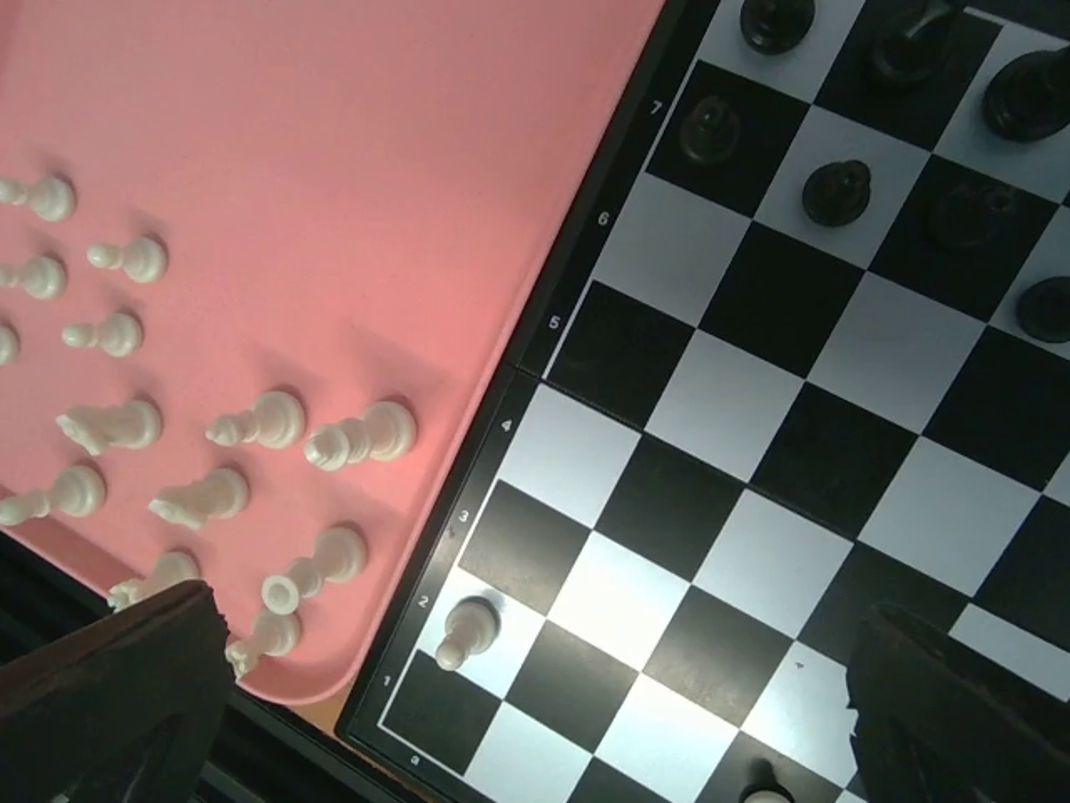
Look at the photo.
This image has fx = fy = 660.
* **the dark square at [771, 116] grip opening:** 3.1 cm.
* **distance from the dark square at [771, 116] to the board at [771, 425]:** 8.1 cm.
